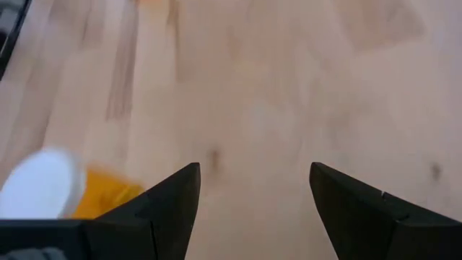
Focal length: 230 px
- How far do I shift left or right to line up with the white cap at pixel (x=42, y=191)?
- Left 101mm
